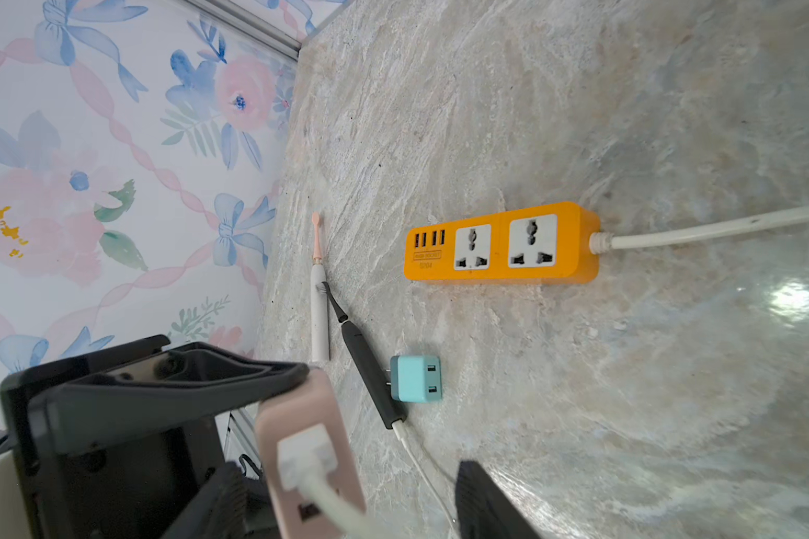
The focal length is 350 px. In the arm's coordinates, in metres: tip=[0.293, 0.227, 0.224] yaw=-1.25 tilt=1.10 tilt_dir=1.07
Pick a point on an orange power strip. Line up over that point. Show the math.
Orange power strip: at (524, 245)
Going straight down, the gripper lands at: (631, 424)
Offset right in the picture ≈ -0.038 m
Offset up in the picture ≈ 0.113 m
Picture right, in the arm's axes = (cos(yaw), sin(yaw)) = (cos(-1.25), sin(-1.25)) = (0.315, -0.949)
Picture up, in the arm's axes = (-sin(yaw), cos(yaw)) = (0.949, 0.315)
Move = offset right · picture right + offset up · picture up = -0.038 · (0.315, -0.949) + 0.113 · (0.949, 0.315) = (0.095, 0.072) m
Goal = tip + move = (0.293, 0.227) + (0.095, 0.072) = (0.388, 0.299) m
Distance to move = √(0.095² + 0.072²) = 0.119 m
Lined up already (within 0.02 m)? 0.119 ≥ 0.02, so no
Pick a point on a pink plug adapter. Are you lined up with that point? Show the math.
Pink plug adapter: at (304, 408)
Going straight down, the gripper lands at: (631, 424)
Offset right in the picture ≈ -0.015 m
Offset up in the picture ≈ 0.016 m
Picture right, in the arm's axes = (cos(yaw), sin(yaw)) = (cos(-1.25), sin(-1.25)) = (0.315, -0.949)
Picture up, in the arm's axes = (-sin(yaw), cos(yaw)) = (0.949, 0.315)
Move = offset right · picture right + offset up · picture up = -0.015 · (0.315, -0.949) + 0.016 · (0.949, 0.315) = (0.010, 0.019) m
Goal = tip + move = (0.293, 0.227) + (0.010, 0.019) = (0.303, 0.246) m
Distance to move = √(0.010² + 0.019²) = 0.021 m
Lined up (within 0.02 m)? 0.021 ≥ 0.02, so no
